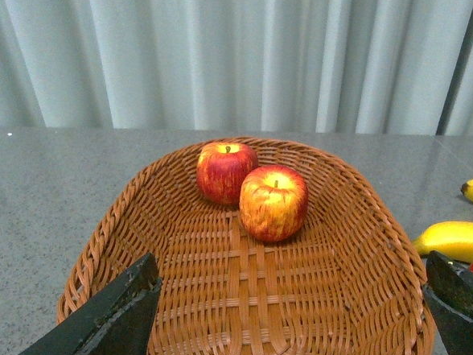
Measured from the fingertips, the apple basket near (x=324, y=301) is 7.1 in away.
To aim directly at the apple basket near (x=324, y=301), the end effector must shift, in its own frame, down.
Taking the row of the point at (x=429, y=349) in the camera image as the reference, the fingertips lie above it.
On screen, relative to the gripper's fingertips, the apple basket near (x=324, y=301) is lower.
